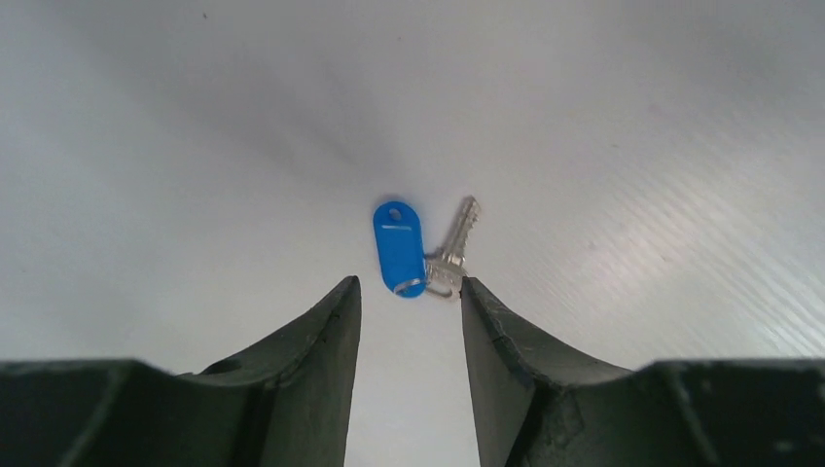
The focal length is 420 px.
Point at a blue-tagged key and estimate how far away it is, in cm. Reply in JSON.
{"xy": [396, 224], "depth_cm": 18.4}
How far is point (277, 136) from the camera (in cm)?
18.0
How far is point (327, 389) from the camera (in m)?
0.089
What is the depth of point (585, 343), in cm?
19.6
